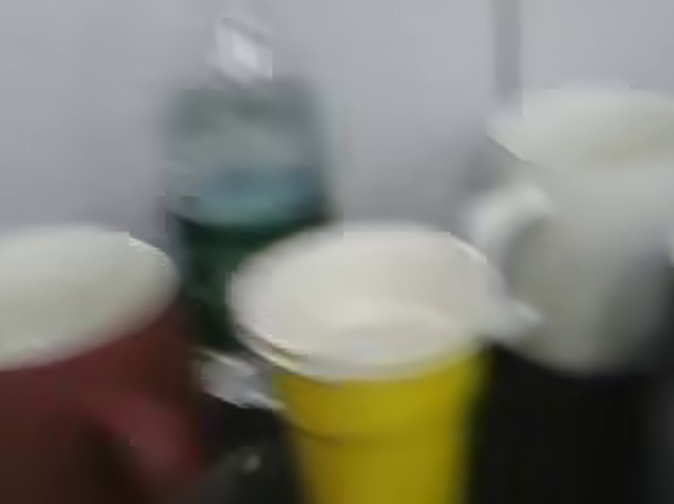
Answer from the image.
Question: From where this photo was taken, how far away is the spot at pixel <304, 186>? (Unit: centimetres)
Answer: Estimated at 39.2 centimetres.

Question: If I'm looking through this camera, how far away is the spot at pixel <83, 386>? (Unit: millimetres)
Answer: Roughly 299 millimetres from the viewpoint.

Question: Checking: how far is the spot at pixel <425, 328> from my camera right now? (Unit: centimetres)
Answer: Its depth is about 32.1 centimetres.

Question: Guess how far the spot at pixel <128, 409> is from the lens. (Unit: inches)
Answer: Estimated at 11.7 inches.

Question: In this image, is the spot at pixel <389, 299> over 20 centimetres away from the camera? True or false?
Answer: True.

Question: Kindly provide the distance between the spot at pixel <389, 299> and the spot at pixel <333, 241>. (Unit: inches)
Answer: My estimate is 1.0 inches.

